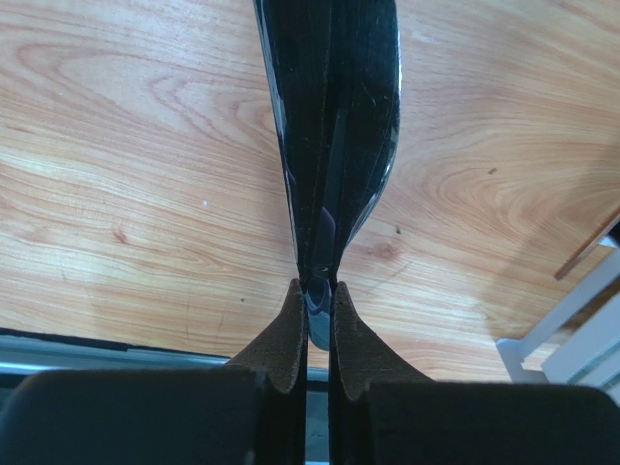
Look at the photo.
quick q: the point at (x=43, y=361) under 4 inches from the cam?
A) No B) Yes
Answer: A) No
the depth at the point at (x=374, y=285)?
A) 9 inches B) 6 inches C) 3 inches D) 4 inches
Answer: A) 9 inches
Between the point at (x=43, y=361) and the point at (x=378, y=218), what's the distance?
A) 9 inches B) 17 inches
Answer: A) 9 inches
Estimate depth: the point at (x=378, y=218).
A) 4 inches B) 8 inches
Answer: B) 8 inches
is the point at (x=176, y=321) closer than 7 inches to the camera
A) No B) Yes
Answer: A) No
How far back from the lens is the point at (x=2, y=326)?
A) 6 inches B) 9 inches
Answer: B) 9 inches
